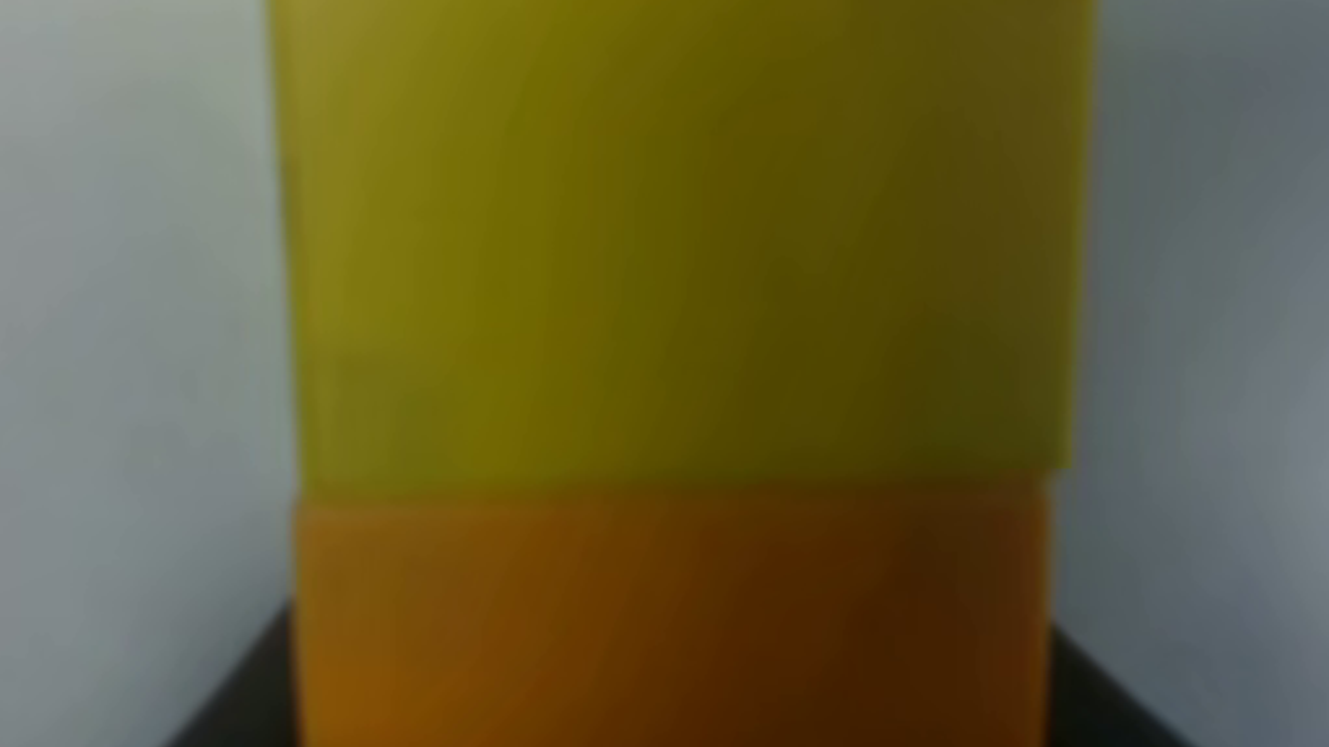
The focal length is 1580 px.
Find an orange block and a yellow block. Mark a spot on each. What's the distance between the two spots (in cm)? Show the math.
Orange block: pixel (664, 680), depth ≈ 9.2 cm
Yellow block: pixel (677, 79), depth ≈ 8.3 cm
Difference in the image plane ≈ 3.4 cm
Depth difference = 9.2 − 8.3 = 0.9 cm
Total distance = √(difference in the image plane² + depth difference²) = √(3.4² + 0.9²) = 3.5 cm
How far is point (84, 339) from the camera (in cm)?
11.5
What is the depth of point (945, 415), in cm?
8.9
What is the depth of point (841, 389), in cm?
8.8
